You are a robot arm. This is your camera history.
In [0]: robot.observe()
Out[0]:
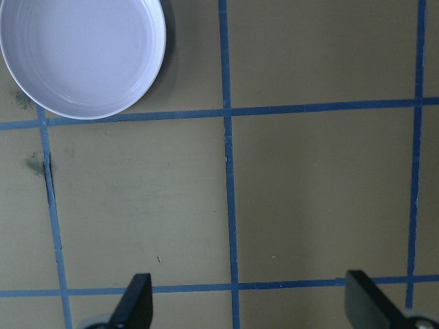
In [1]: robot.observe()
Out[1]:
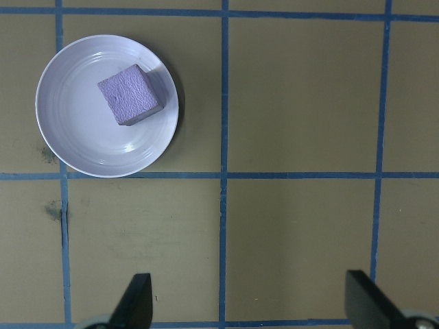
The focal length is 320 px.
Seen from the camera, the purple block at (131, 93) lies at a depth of 0.406 metres.
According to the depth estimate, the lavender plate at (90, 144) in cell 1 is 0.467 metres from the camera.
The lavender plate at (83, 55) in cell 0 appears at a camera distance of 0.395 metres.
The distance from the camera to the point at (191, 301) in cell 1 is 0.497 metres.
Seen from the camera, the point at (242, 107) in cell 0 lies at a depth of 0.403 metres.
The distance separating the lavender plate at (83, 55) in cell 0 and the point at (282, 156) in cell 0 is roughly 0.282 metres.
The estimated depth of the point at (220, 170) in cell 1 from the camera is 0.482 metres.
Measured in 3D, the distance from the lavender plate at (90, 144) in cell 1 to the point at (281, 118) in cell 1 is 0.287 metres.
